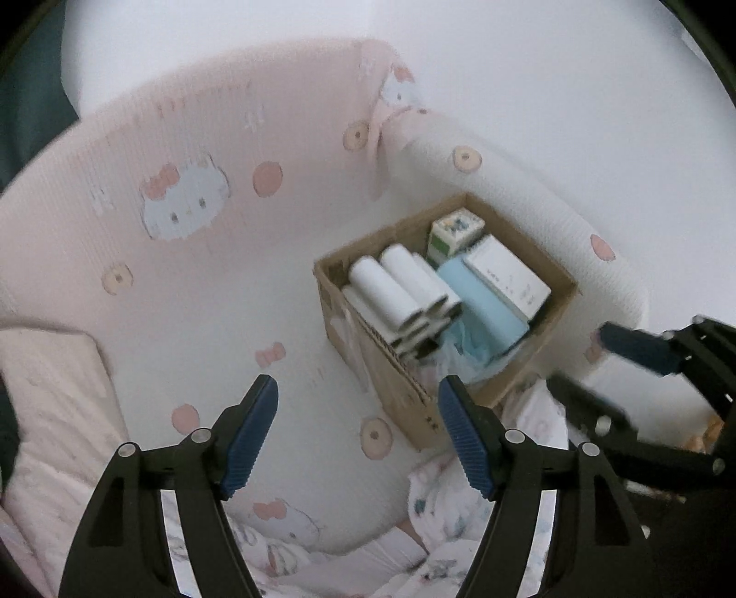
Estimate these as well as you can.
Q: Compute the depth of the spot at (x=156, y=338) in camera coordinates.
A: 401 mm
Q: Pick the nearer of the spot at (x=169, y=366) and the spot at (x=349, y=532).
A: the spot at (x=349, y=532)
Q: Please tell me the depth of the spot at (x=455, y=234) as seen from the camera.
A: 437 mm
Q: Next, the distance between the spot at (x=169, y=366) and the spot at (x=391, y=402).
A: 367 mm
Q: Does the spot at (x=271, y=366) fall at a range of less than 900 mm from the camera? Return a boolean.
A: true
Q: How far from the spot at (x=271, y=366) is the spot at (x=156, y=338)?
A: 226 mm
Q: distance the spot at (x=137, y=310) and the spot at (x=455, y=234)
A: 601 mm
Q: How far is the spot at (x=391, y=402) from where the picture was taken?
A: 366 mm
